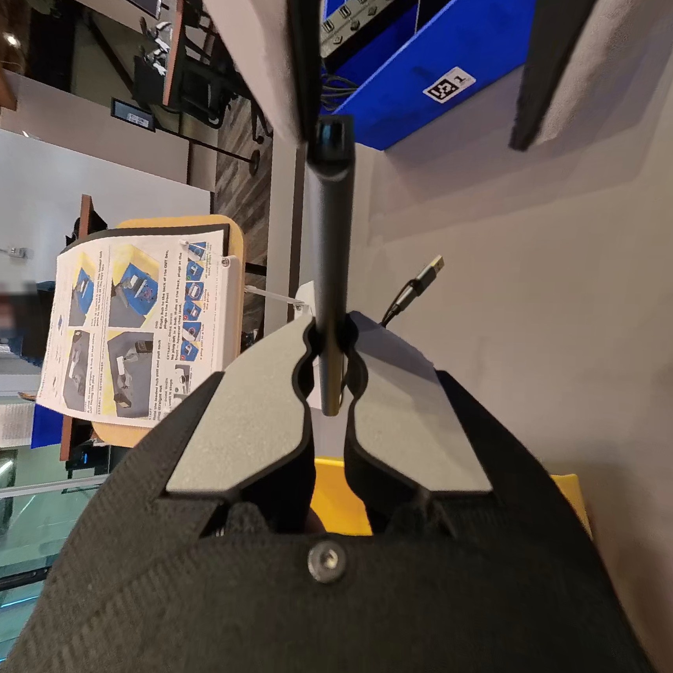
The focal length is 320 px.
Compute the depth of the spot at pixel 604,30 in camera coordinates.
1.7 inches.
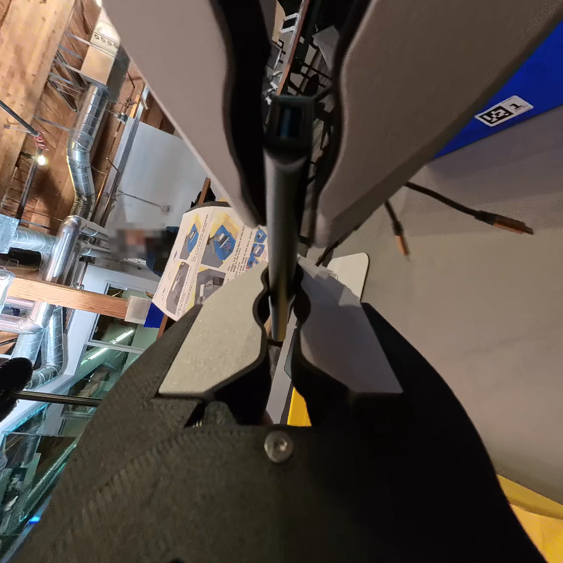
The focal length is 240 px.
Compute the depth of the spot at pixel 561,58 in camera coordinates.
7.6 inches.
